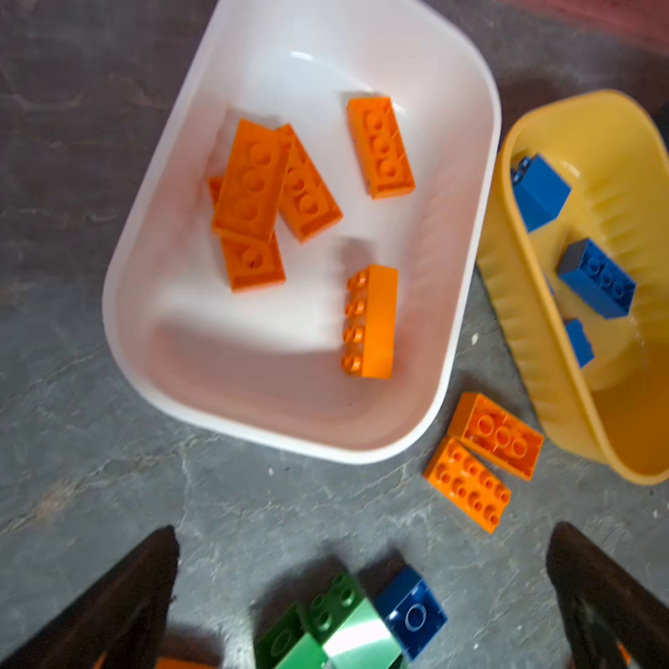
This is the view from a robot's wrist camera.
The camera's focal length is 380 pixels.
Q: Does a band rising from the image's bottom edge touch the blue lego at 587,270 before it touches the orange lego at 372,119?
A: yes
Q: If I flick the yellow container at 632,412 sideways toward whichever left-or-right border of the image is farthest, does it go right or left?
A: left
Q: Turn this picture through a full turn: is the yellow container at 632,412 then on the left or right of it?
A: right
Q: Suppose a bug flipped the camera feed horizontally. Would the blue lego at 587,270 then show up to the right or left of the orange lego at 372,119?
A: left
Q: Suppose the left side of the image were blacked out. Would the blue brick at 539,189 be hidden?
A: no
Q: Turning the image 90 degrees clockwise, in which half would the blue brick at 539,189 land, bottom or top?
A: bottom
